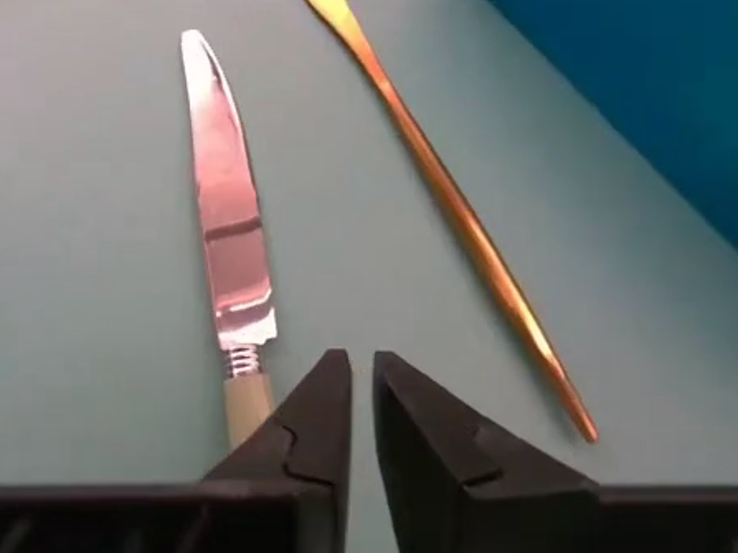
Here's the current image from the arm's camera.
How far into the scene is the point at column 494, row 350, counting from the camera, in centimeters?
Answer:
Approximately 16.7 centimeters
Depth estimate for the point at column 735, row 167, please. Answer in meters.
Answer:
Approximately 0.187 meters
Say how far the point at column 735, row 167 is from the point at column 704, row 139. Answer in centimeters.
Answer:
Approximately 1.3 centimeters
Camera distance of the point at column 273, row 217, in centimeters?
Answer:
Approximately 16.0 centimeters
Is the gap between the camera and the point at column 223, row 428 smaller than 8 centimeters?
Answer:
Nope
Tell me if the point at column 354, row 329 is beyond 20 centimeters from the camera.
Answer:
Nope
